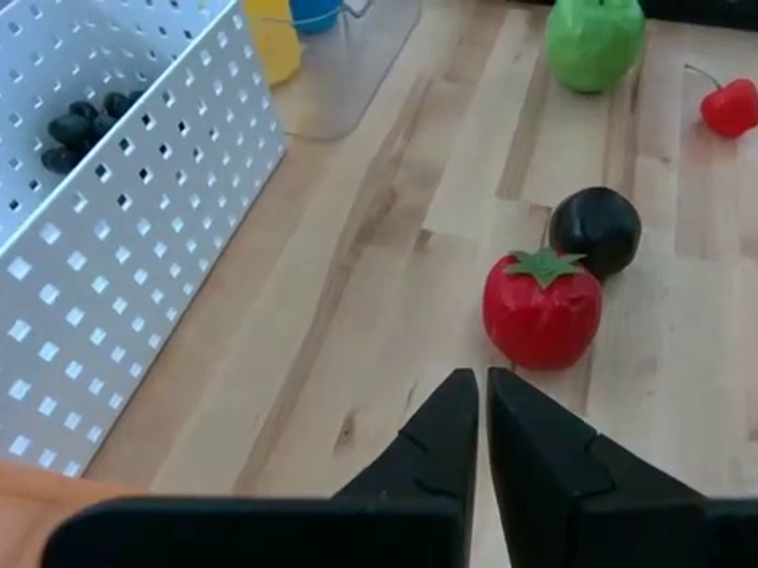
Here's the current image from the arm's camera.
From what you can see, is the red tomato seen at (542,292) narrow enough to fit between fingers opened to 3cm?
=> No.
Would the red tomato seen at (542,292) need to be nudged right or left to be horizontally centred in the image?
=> Left.
